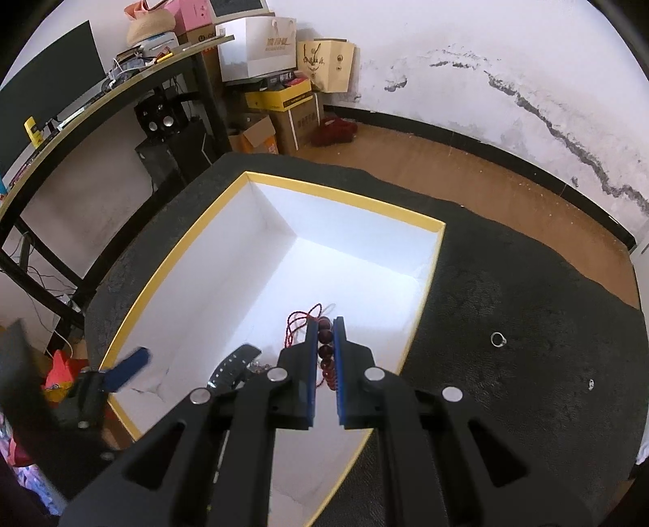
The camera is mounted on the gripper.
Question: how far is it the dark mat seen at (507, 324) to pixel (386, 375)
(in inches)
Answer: 11.0

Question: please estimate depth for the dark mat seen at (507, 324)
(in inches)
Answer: 9.9

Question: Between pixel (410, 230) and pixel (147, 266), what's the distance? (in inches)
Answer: 16.7

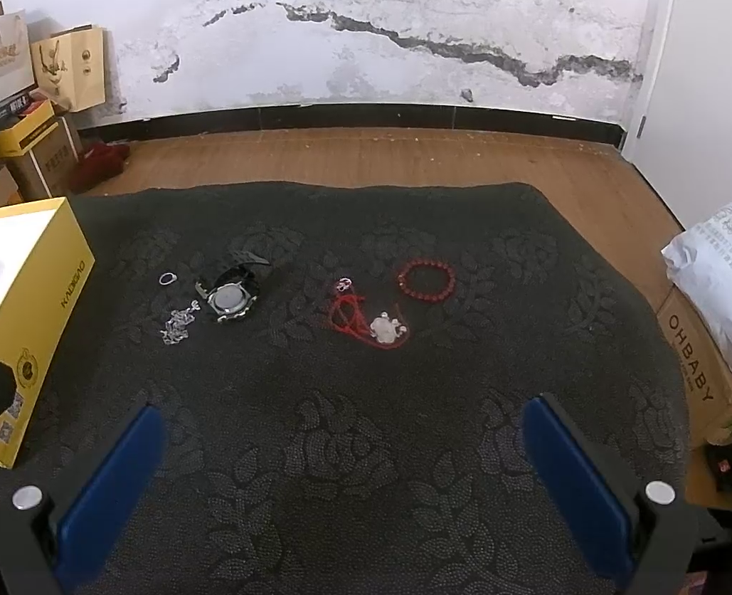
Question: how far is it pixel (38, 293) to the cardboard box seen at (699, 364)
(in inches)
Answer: 45.3

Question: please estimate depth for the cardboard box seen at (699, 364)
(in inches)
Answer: 28.9

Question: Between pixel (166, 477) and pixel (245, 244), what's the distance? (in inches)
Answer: 12.0

